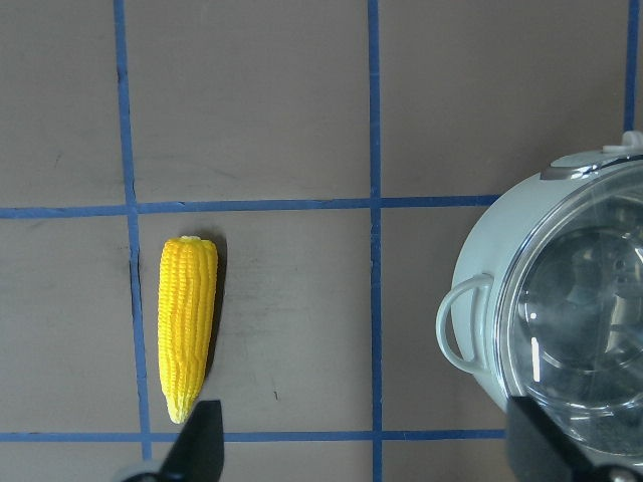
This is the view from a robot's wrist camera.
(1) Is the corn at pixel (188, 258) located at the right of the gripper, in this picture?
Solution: No
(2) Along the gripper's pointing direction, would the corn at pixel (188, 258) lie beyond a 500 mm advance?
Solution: No
